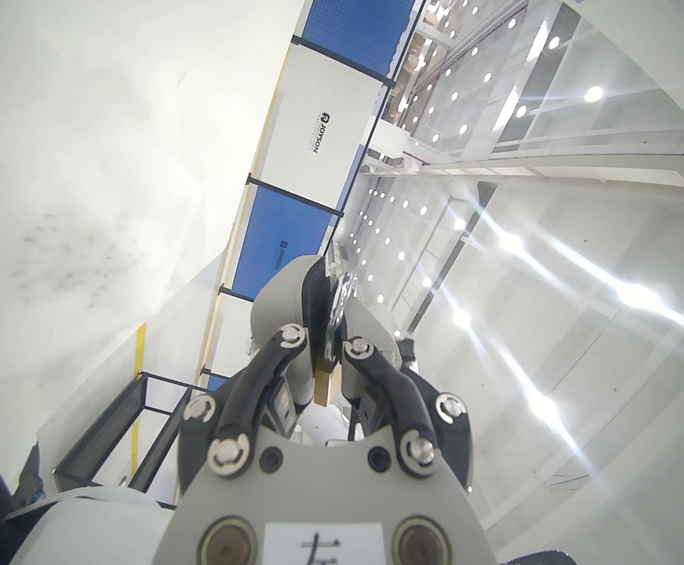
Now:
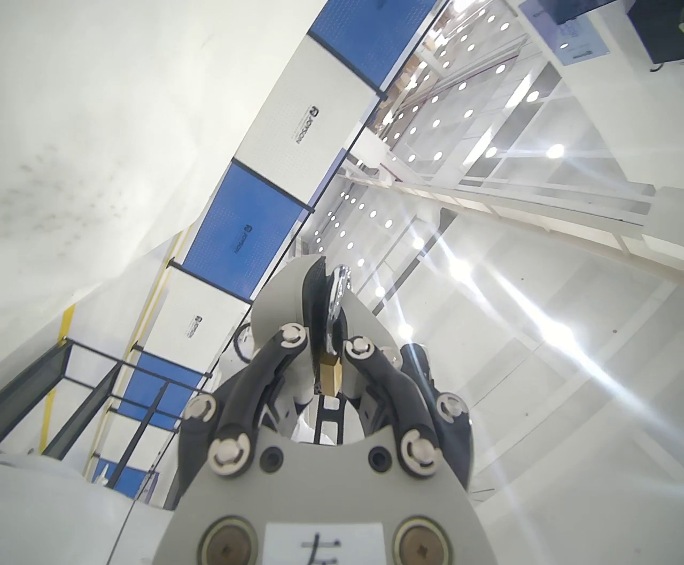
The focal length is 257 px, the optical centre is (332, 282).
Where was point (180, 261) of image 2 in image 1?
[229, 286]
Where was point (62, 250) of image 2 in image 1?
[90, 302]
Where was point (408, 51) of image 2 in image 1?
[408, 32]
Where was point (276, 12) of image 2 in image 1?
[247, 32]
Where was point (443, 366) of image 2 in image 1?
[512, 349]
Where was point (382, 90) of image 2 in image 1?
[389, 77]
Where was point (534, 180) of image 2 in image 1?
[577, 130]
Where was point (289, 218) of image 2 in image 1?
[320, 226]
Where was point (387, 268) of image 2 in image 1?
[430, 256]
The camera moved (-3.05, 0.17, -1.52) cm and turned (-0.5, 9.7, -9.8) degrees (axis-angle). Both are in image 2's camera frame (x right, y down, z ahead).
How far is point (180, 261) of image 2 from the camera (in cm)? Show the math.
Same point in image 1: (229, 286)
Lens distortion: small
Without the rotation = (229, 286) rotated by (0.5, -9.7, 9.8) degrees = (176, 261)
Disparity in x = 176 - 180 = -4 px, too small to triangulate
Depth ≈ 314.0 cm
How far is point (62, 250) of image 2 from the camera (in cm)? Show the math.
Same point in image 1: (90, 302)
Lens distortion: too large to triangulate
Depth ≈ 18.9 cm
